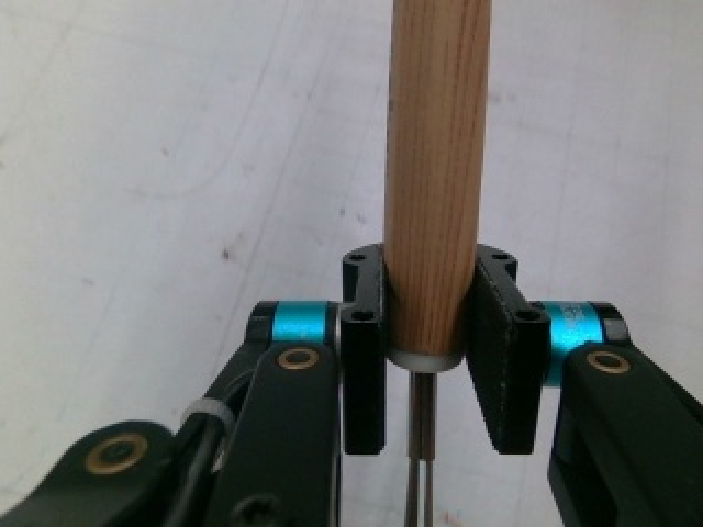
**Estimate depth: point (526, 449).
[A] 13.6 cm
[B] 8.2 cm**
B

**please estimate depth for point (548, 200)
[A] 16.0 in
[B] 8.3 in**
B

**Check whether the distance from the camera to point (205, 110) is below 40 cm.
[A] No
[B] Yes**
B

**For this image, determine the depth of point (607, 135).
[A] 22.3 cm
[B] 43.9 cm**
A

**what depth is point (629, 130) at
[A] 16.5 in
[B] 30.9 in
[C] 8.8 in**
C

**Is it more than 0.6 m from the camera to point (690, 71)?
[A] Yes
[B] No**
B

